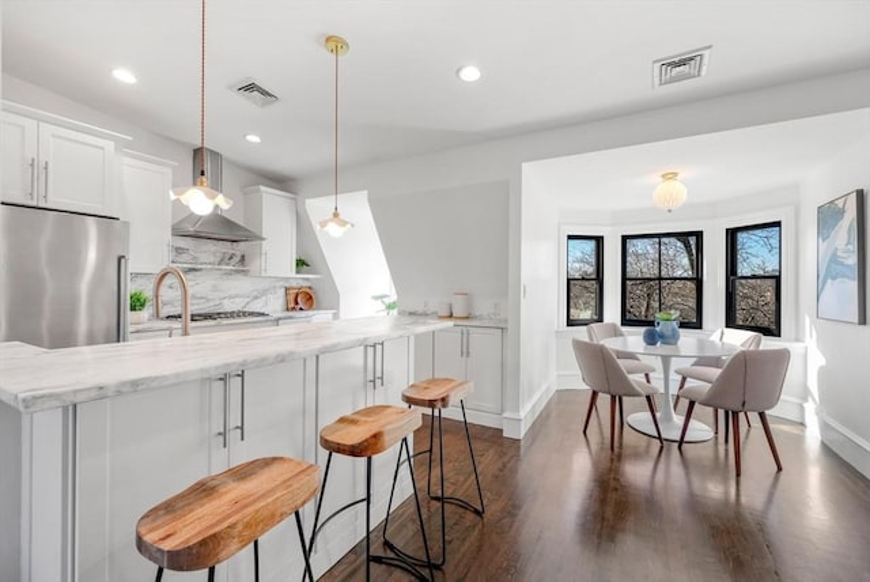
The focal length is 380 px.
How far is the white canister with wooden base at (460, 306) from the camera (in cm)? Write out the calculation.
Edge pixels: (460, 291), (460, 318)
True size ≈ 26.0 cm
Apparent size = 318 - 291 = 27 px
Distance = focal length * true size / apparent size = 380 * 26.0 / 27 = 365.9 cm
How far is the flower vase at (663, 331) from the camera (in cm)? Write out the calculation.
Edge pixels: (643, 332), (679, 333)
True size ≈ 32.0 cm
Apparent size = sqrt((679 - 643)^2 + (333 - 332)^2) = 36 px
Distance = focal length * true size / apparent size = 380 * 32.0 / 36 = 337.8 cm
